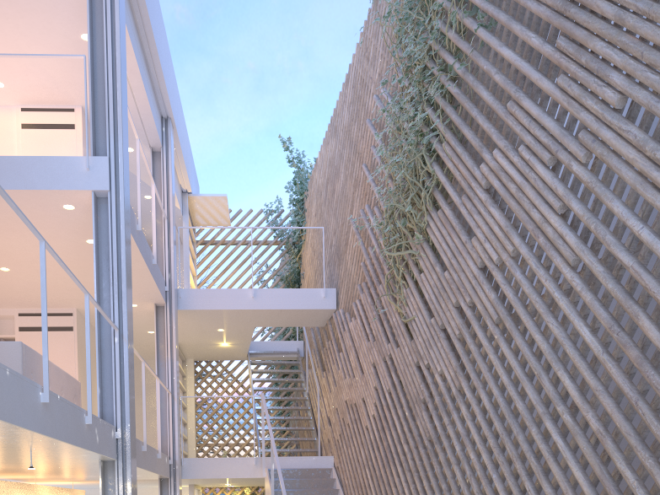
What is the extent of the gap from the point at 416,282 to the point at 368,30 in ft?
6.85

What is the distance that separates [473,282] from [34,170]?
7.35 ft

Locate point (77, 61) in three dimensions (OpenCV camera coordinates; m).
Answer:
(-1.55, -1.06, 4.97)

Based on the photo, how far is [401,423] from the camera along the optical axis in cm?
392

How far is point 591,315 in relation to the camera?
15.9 ft

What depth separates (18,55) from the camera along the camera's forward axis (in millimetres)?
3937

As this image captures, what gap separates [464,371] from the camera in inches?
124

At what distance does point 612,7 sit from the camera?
226 centimetres

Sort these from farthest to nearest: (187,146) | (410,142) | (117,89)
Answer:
(187,146) > (117,89) > (410,142)

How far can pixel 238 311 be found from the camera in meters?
5.76

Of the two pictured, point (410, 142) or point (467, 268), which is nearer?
point (467, 268)

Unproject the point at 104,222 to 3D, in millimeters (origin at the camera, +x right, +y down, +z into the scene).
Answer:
(-1142, -118, 3801)

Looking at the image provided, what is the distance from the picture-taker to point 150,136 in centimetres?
578

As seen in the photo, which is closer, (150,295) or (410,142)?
(410,142)

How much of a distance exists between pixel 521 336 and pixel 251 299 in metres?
3.48

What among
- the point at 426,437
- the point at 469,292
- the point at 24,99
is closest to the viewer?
the point at 469,292

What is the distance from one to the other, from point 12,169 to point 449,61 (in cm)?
211

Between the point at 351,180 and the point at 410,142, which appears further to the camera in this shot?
the point at 351,180

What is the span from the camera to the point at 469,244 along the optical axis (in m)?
3.05

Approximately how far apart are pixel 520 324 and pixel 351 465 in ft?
7.73

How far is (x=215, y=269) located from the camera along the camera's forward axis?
7.81 m

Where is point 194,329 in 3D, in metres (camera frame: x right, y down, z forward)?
(-1.18, 0.66, 6.22)

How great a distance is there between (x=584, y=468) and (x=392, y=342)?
6.49 feet
